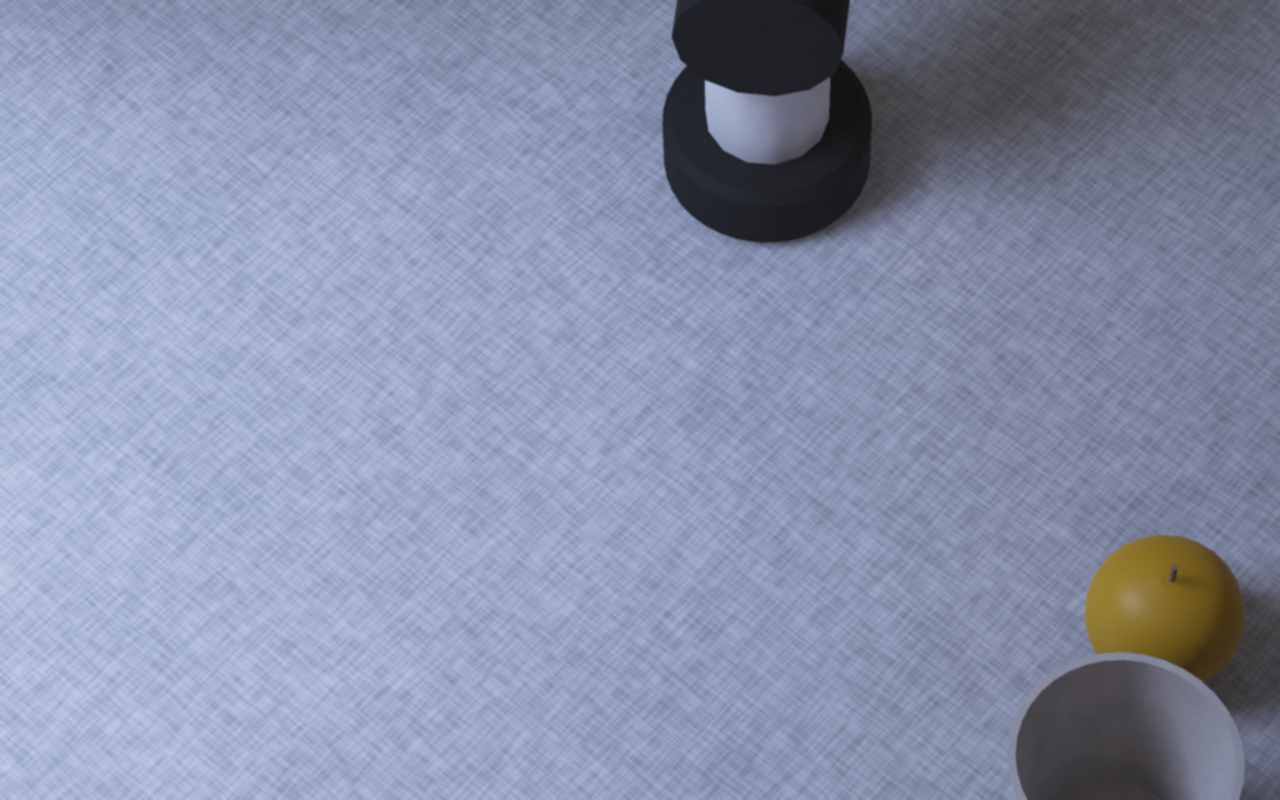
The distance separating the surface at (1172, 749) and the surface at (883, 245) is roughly 0.27 m.
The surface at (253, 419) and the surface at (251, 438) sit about 0.01 m from each other.
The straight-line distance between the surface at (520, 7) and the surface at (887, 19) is 0.16 m.
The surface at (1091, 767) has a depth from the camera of 1.29 m.
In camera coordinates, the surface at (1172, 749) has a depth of 1.27 m.
